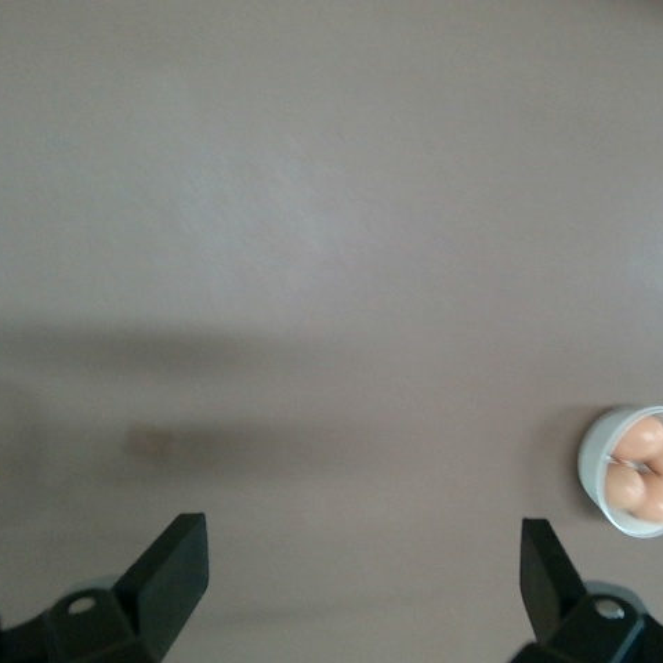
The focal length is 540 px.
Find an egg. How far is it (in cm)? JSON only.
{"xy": [644, 441], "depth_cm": 46.9}
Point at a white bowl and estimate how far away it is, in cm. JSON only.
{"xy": [601, 438], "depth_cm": 47.5}
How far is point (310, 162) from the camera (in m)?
0.392
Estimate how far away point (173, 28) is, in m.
0.352
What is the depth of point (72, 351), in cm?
35.5
